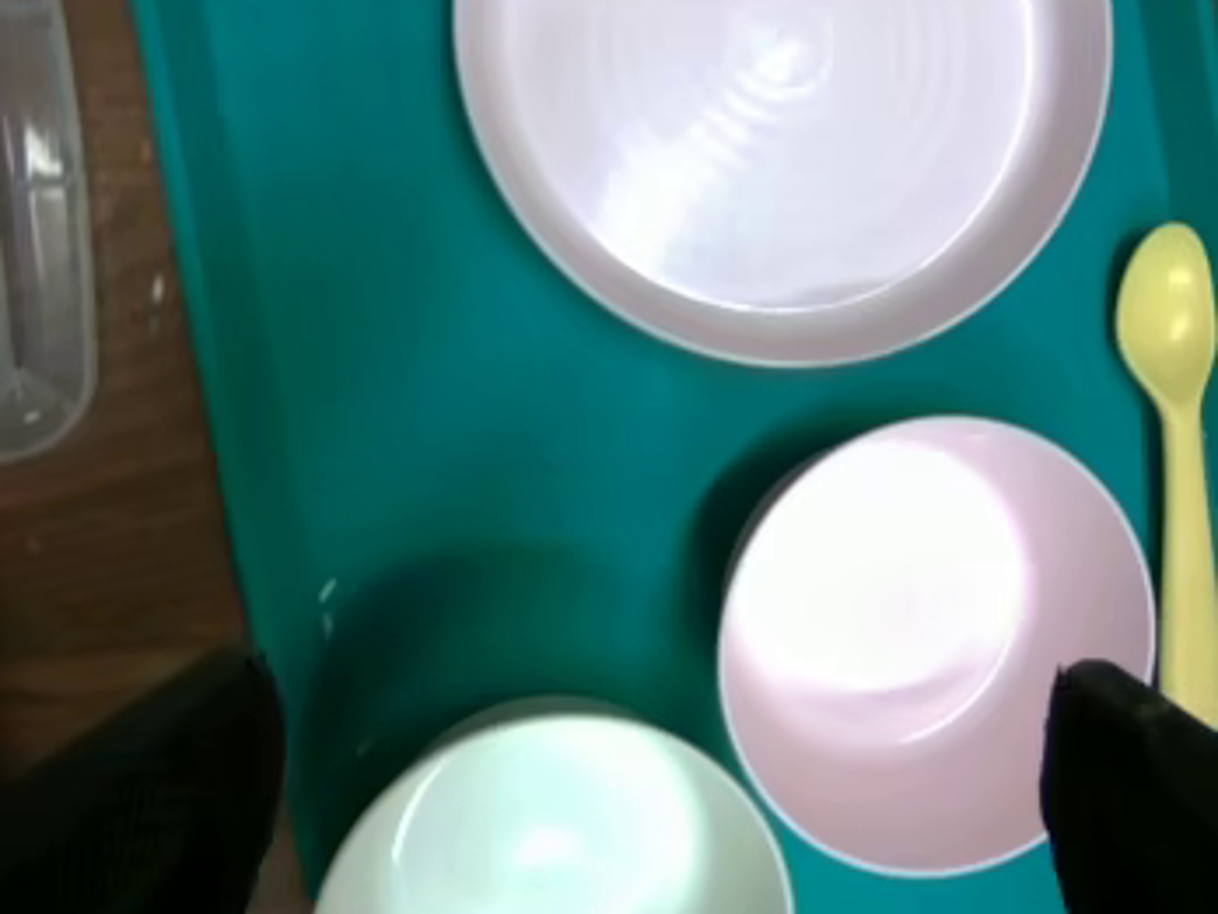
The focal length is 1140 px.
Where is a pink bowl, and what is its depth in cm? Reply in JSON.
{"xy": [939, 565], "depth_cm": 32.6}
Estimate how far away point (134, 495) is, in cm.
30.5
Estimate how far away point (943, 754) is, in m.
0.316
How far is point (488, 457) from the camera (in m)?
0.319
